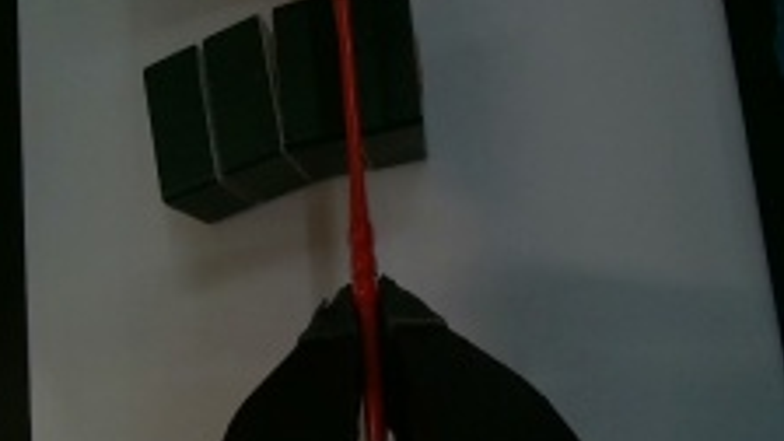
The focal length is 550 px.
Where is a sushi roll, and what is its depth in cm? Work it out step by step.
Position in the image: (257, 117)
Edge pixels: (212, 121), (273, 105)
Apparent span = sqrt((273 - 212)^2 + (121 - 105)^2) = 63 px
Actual span ≈ 2.1 cm
Distance from the camera = focal length * actual span / apparent span = 550 * 2.1 / 63 = 18.3 cm
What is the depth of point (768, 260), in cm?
17.7
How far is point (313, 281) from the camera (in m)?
0.206
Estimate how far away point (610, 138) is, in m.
0.189
